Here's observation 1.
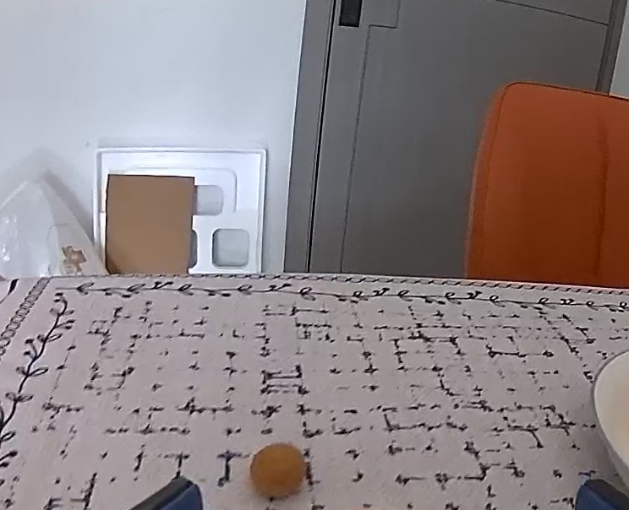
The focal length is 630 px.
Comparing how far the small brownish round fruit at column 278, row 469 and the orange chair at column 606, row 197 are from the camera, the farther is the orange chair.
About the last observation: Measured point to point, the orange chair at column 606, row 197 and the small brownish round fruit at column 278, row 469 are 707 mm apart.
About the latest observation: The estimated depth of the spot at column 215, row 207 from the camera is 1706 mm.
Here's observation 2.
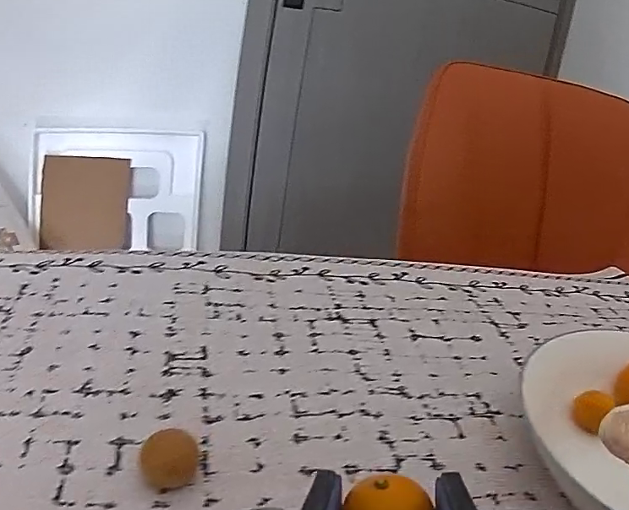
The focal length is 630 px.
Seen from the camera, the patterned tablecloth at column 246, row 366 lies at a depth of 351 mm.
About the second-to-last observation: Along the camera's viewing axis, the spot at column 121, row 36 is 1545 mm out.
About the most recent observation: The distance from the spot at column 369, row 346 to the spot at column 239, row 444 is 122 mm.
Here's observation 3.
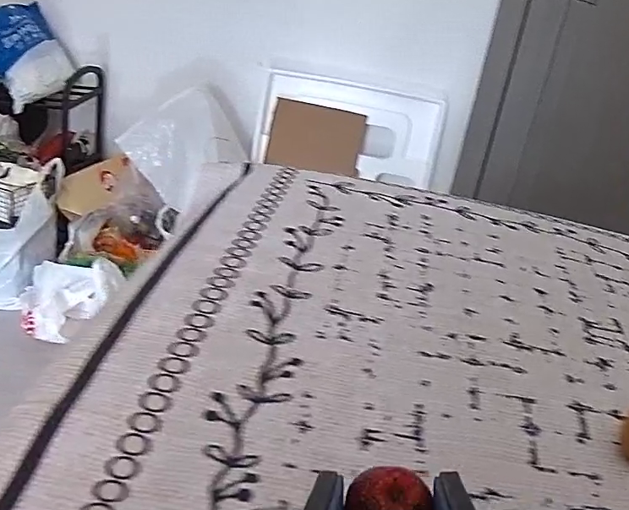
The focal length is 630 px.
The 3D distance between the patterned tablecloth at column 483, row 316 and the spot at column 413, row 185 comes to 1373 mm.
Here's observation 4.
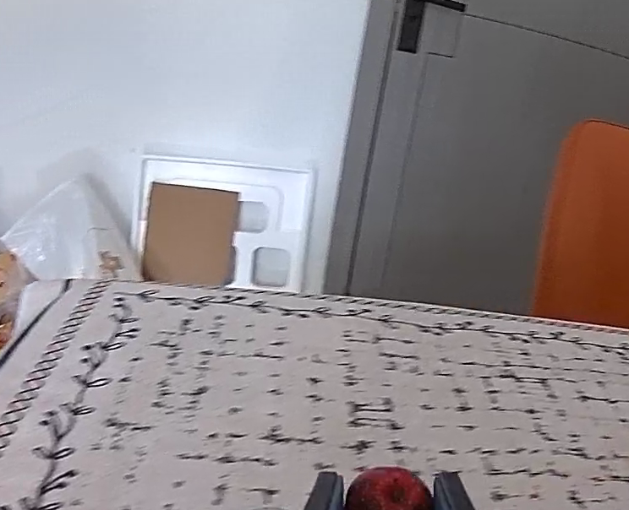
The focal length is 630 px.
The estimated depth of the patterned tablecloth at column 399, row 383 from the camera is 377 mm.
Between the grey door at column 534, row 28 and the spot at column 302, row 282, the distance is 941 mm.
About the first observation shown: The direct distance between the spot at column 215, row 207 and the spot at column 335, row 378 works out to 1370 mm.
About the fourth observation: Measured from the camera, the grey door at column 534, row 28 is 1532 mm away.
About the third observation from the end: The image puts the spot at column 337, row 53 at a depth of 1601 mm.
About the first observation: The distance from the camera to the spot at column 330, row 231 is 1777 mm.
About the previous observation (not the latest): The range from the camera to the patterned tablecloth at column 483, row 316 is 299 mm.
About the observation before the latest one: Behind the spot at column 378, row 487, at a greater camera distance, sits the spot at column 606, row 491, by 69 mm.
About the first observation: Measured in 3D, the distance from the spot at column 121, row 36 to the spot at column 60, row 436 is 1452 mm.
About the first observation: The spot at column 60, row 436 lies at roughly 316 mm from the camera.
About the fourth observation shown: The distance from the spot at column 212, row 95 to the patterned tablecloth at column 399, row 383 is 1364 mm.
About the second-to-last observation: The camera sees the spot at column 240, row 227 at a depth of 347 mm.
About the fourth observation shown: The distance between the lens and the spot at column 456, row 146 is 1641 mm.
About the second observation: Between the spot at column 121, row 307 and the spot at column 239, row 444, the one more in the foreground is the spot at column 239, row 444.
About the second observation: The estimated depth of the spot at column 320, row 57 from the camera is 1597 mm.
